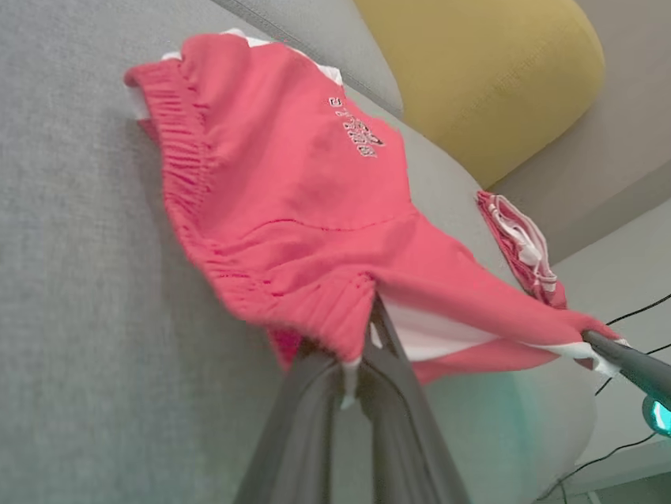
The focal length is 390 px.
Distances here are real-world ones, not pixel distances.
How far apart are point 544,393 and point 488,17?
71.0 centimetres

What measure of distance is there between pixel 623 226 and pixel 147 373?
47.02 inches

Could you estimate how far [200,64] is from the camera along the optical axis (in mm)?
204

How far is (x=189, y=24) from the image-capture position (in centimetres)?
27.7

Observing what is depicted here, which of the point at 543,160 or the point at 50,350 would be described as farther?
the point at 543,160

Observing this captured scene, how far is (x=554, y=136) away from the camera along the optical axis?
88.7cm

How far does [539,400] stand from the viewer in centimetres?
37.4

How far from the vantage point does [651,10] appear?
2.669 feet

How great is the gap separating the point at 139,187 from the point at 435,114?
2.421 feet

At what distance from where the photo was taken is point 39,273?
0.422 ft

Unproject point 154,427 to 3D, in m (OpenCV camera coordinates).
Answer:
(-0.063, 0.061, 0.131)

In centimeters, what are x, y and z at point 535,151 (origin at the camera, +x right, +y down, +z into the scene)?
(47.9, -24.1, 91.3)

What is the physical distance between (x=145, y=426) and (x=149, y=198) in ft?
0.310

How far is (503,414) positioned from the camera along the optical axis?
1.010 ft

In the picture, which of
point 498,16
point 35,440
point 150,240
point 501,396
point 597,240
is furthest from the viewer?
point 597,240

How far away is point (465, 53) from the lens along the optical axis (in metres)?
0.769

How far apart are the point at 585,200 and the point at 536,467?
735 millimetres

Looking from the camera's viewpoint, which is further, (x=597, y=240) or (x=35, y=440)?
(x=597, y=240)

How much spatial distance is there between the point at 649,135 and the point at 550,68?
0.956 ft

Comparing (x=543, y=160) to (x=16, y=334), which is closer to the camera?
(x=16, y=334)

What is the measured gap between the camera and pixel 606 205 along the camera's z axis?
2.787 ft

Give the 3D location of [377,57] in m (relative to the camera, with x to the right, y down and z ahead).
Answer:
(0.084, -0.389, 0.779)

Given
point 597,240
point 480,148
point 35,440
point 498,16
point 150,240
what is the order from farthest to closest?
point 597,240
point 480,148
point 498,16
point 150,240
point 35,440
